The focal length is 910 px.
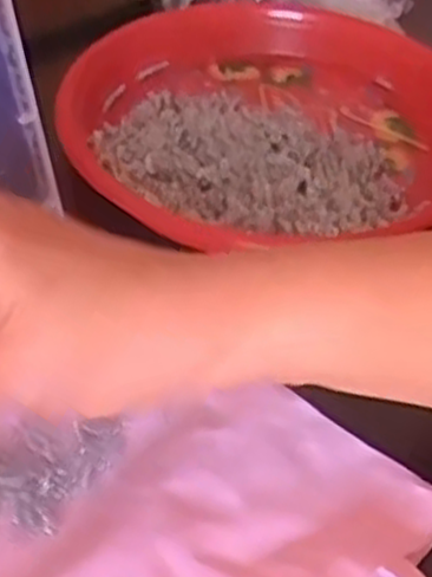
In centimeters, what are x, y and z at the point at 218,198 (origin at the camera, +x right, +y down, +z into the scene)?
(0.2, -4.7, 49.3)

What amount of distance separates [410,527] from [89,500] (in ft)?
0.417

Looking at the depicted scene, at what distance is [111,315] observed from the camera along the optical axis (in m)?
0.271

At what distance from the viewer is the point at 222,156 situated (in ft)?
1.702

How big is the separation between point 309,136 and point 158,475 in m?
0.258

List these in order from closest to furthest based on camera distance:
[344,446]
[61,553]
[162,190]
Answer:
[61,553]
[344,446]
[162,190]

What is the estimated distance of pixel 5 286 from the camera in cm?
26.9

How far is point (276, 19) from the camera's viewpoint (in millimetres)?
616

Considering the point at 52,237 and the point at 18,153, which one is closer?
the point at 52,237

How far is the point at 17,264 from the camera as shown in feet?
0.884

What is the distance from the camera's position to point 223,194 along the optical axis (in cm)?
49.4

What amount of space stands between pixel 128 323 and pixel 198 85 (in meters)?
0.345

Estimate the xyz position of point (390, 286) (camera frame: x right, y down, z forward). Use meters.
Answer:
(0.058, 0.000, 0.304)

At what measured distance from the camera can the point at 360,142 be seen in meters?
0.550

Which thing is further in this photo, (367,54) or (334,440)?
(367,54)

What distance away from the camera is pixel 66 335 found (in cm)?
27.0

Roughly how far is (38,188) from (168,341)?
202 mm

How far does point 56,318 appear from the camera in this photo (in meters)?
0.269

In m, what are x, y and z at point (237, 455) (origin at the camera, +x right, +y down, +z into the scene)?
(0.009, 0.068, 0.366)

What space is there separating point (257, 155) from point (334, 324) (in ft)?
0.794

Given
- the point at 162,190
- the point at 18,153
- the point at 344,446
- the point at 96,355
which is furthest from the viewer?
the point at 162,190

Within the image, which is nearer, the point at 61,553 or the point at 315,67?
the point at 61,553
